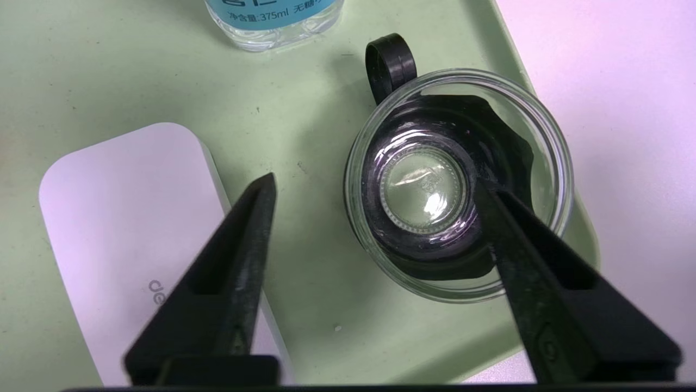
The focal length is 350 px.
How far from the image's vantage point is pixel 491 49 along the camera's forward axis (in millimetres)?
165

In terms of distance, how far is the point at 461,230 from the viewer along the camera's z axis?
15.4cm

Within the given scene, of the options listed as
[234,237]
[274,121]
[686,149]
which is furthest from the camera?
[686,149]

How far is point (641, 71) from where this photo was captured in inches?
6.92

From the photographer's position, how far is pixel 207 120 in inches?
6.07

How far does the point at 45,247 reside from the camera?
14.7 cm

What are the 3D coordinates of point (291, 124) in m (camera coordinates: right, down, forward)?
(-0.025, -0.033, 0.158)

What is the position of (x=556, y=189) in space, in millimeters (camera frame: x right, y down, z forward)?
(73, -3, 121)

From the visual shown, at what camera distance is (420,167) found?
16.3cm

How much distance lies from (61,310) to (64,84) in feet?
0.317

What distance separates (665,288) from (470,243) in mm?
117

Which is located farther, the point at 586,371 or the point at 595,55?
the point at 595,55

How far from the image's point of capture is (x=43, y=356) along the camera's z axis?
0.147m

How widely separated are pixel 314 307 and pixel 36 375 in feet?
0.391

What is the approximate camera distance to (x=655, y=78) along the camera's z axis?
176 mm

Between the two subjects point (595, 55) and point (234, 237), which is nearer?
point (234, 237)

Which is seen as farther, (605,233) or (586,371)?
(605,233)

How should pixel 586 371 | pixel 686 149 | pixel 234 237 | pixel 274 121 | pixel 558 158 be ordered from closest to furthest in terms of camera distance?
pixel 586 371, pixel 234 237, pixel 558 158, pixel 274 121, pixel 686 149

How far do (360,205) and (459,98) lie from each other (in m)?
0.059

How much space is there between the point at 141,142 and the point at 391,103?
0.092 m

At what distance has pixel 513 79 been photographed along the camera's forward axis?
165 millimetres

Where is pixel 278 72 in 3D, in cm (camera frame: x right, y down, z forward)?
(-3.1, -5.7, 15.7)
